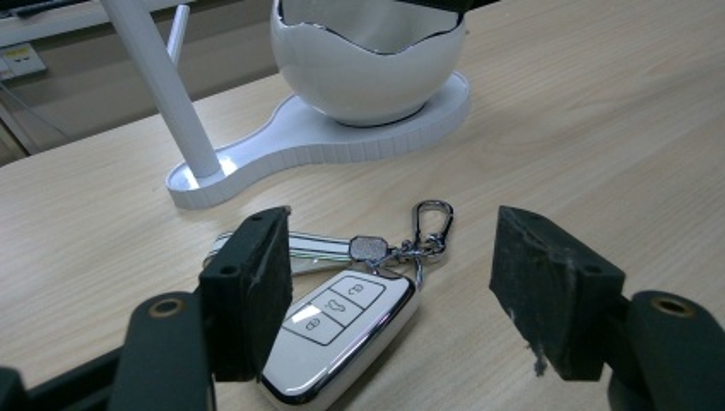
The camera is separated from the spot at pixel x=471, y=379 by 0.127 metres.
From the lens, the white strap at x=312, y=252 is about 0.176 metres away.
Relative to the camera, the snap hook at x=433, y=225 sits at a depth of 0.195 metres.
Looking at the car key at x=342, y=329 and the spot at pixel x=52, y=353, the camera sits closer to the car key at x=342, y=329.
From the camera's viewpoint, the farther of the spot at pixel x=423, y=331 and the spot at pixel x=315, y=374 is the spot at pixel x=423, y=331.
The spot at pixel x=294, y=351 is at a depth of 0.130 metres.
